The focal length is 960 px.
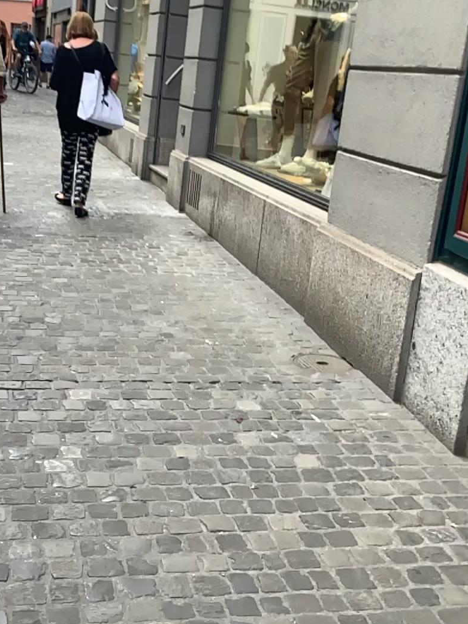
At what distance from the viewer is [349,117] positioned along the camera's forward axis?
4724mm

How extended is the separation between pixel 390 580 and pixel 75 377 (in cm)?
174

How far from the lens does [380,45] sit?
14.5 feet

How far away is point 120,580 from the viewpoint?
249 cm

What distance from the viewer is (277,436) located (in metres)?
3.53

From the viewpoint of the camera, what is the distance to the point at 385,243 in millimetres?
4336

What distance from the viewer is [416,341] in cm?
391

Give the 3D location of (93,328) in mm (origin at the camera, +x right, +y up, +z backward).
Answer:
(-673, -79, -4572)

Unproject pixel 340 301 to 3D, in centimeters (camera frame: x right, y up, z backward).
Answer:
(52, 5, -471)

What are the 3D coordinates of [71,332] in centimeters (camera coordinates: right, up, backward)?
(-76, -10, -447)

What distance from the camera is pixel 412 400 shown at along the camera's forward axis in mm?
3902

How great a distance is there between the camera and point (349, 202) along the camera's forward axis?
470cm

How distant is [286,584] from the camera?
255cm

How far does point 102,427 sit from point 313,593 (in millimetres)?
1212
